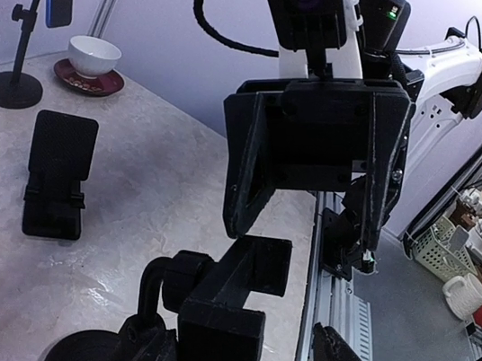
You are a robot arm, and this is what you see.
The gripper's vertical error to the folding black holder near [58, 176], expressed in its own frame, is 0.035 m down.
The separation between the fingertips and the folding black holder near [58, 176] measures 0.289 m.
